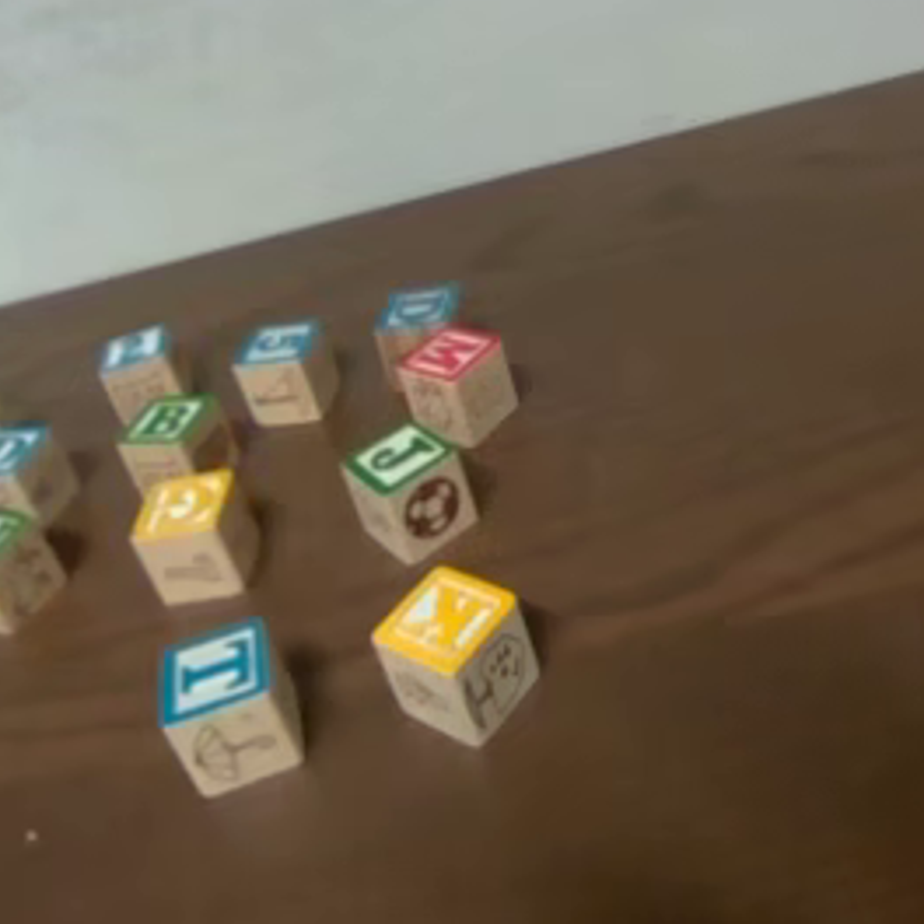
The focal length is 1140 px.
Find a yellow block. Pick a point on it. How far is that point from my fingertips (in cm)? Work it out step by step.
Where the fingertips would meet: at (487, 762), depth ≈ 9.5 cm
Yellow block: at (449, 614), depth ≈ 30.1 cm
Forward = object depth − fingertip depth = 30.1 − 9.5 = 20.6 cm
Right of the fingertips ≈ -1.0 cm
Down from the fingertips ≈ 3.7 cm
Total distance = √(forward² + right² + down²) = √(20.6² + (-1.0)² + 3.7²) = 21.0 cm
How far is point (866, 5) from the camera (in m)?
0.601
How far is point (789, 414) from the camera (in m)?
0.389
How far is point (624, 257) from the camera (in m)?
0.512
